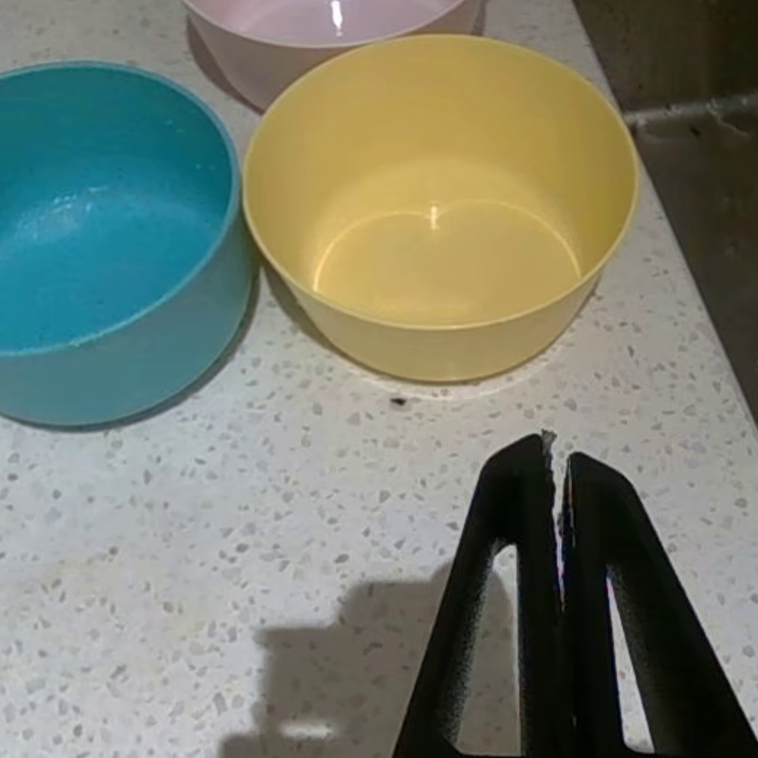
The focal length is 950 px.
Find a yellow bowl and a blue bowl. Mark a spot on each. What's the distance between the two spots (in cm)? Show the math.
Yellow bowl: pixel (437, 204), depth ≈ 34.0 cm
Blue bowl: pixel (53, 242), depth ≈ 33.4 cm
Gap in the image plane ≈ 13.7 cm
Depth gap = 34.0 - 33.4 = 0.6 cm
Distance = √(gap in the image plane² + depth gap²) = √(13.7² + 0.6²) = 13.7 cm
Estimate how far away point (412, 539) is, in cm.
28.9
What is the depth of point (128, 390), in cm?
28.4
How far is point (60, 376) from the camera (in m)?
0.267
